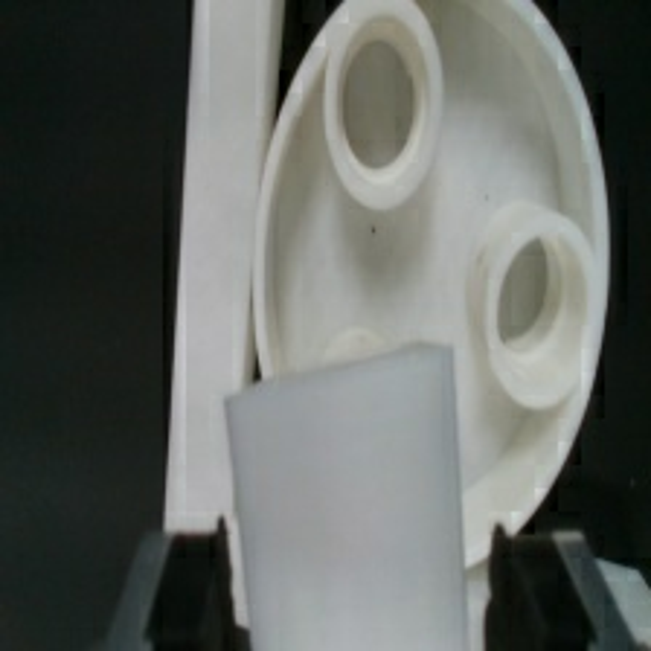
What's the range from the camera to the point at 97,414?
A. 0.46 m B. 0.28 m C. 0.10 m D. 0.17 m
D
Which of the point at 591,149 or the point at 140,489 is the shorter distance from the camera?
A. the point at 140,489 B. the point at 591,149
B
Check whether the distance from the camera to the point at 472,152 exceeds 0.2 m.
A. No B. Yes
A
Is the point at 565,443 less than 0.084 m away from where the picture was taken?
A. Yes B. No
B
